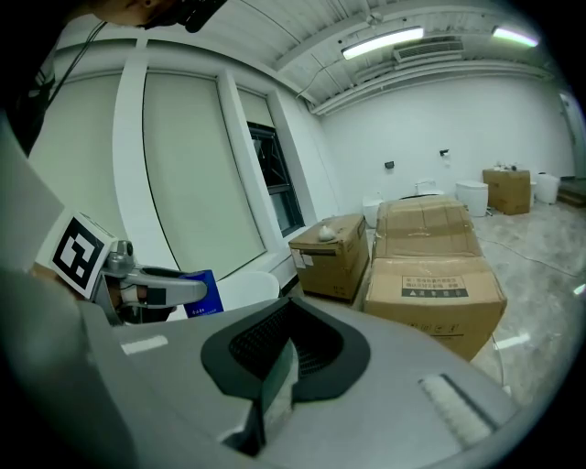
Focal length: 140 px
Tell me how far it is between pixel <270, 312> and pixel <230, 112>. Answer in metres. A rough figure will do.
1.72 meters
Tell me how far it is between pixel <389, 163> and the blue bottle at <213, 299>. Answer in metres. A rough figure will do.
3.15 meters
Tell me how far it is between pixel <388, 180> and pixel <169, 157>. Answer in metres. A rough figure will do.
3.23 meters
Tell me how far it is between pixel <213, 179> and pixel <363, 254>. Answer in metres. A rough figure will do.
1.49 meters
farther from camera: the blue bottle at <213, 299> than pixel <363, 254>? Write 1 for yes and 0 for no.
0
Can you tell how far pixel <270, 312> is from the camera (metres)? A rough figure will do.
0.08 meters
